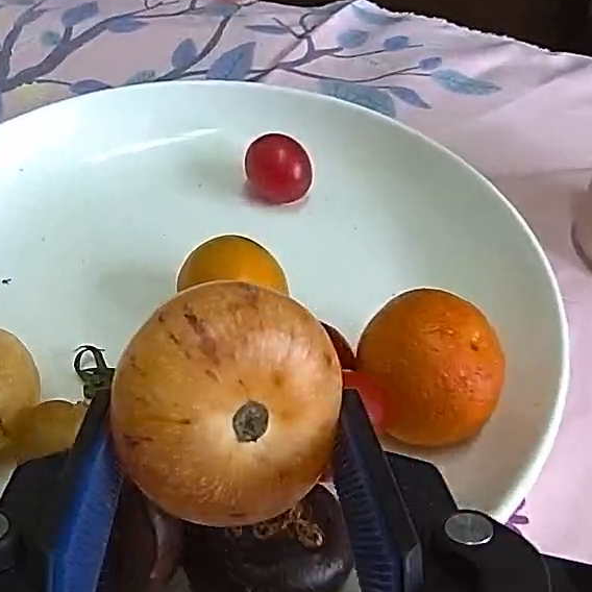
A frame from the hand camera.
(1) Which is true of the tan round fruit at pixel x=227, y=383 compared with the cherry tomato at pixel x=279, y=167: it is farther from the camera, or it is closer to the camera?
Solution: closer
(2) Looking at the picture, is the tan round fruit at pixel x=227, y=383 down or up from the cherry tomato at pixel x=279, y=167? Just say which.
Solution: down
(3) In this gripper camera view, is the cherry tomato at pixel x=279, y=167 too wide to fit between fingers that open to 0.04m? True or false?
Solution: false
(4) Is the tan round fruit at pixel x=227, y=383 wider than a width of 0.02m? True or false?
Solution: true
